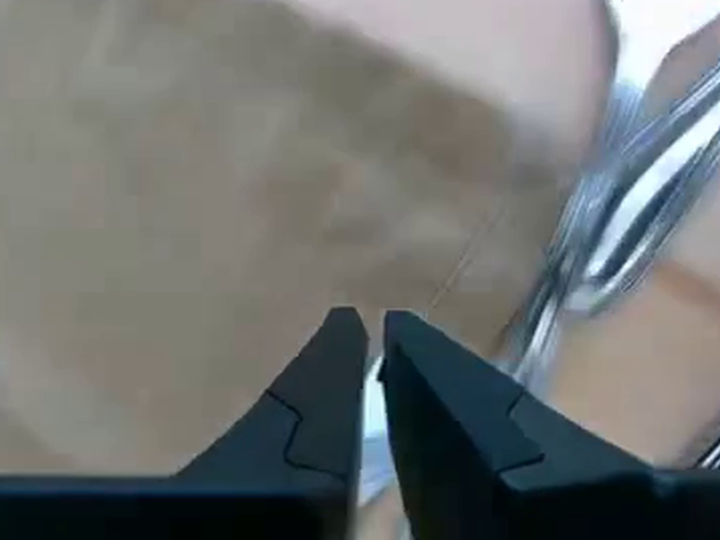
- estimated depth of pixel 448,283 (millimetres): 140
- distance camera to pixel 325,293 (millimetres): 146
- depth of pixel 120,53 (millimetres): 148
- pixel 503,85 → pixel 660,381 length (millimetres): 67
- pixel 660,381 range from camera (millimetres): 134
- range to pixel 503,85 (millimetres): 133
